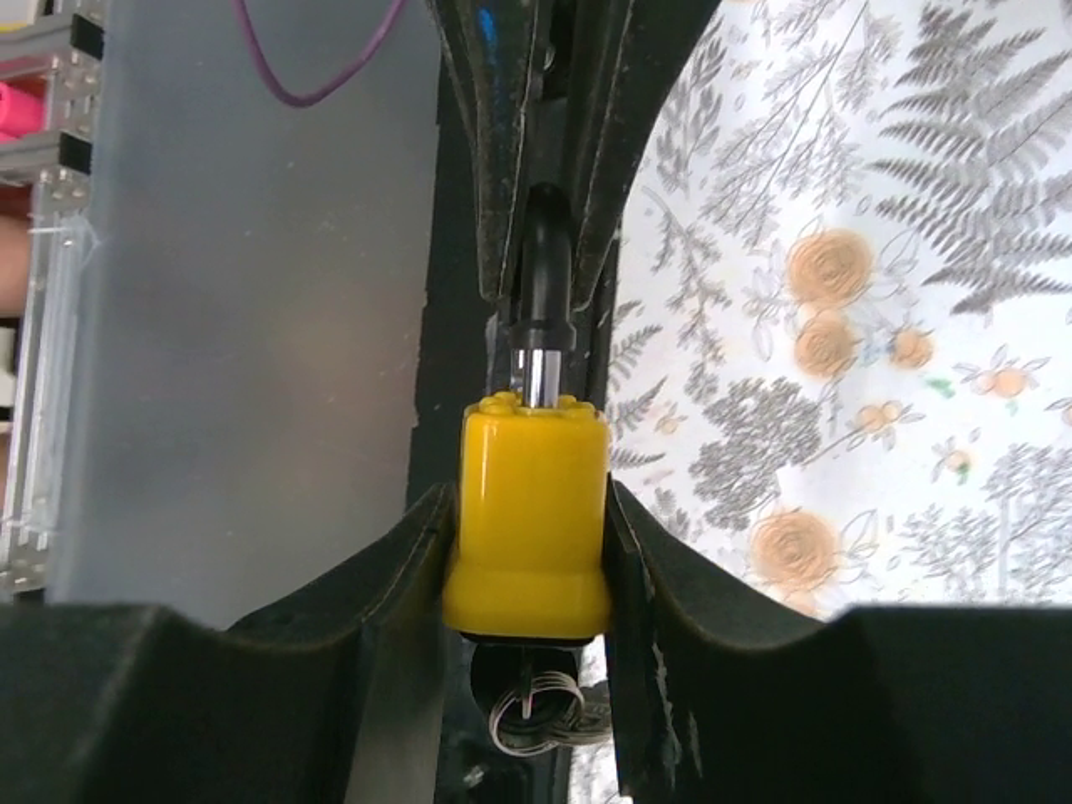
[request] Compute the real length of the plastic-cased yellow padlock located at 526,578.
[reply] 3.6 cm.
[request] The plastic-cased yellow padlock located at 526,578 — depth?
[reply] 10.3 cm.
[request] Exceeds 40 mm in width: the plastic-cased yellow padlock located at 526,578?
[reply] No.
